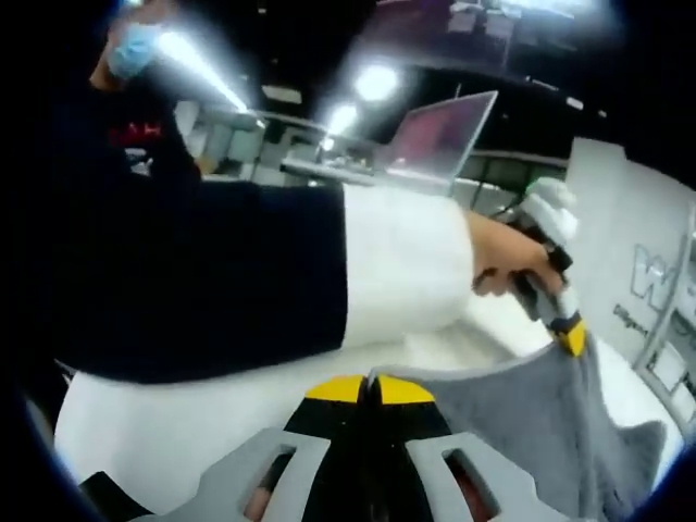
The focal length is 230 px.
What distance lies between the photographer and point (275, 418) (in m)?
0.098

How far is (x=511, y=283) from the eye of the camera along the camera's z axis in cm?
20.6

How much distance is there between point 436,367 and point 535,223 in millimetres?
164

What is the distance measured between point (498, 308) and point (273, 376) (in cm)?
41.5

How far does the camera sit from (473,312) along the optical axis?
329mm

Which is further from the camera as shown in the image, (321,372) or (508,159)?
(508,159)

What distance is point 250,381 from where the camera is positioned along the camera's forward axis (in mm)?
114

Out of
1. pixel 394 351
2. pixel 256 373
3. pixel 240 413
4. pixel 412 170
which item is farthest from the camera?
pixel 412 170

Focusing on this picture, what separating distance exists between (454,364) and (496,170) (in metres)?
4.111

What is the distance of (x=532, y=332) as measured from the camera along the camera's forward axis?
13.01 inches

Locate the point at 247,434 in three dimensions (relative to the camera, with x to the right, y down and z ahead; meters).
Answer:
(-0.056, 0.081, 0.083)

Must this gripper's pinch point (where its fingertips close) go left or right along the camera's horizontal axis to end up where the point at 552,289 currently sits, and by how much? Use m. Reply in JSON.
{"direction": "right", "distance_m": 0.158}

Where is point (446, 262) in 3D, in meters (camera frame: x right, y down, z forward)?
(0.051, -0.005, 0.132)

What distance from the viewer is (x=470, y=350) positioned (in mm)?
222

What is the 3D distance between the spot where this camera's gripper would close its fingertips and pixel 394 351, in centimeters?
6.4

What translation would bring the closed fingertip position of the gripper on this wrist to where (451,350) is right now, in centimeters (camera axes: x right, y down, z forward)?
(8.1, 2.6, 8.7)

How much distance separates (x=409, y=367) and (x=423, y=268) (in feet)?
0.260

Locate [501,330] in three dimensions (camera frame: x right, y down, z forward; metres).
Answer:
(0.214, 0.091, 0.299)

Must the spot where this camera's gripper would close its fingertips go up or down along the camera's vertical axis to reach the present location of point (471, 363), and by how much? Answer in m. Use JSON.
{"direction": "down", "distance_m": 0.038}

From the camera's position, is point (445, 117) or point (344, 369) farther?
point (445, 117)

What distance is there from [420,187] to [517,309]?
0.338 meters

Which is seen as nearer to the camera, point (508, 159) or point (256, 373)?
point (256, 373)

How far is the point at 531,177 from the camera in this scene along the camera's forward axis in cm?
257.0

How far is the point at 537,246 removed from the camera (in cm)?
15.3

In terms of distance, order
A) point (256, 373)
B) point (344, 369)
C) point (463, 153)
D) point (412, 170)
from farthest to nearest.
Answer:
1. point (412, 170)
2. point (463, 153)
3. point (344, 369)
4. point (256, 373)

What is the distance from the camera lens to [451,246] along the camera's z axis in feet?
0.435

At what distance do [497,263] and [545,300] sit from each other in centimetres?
6.9
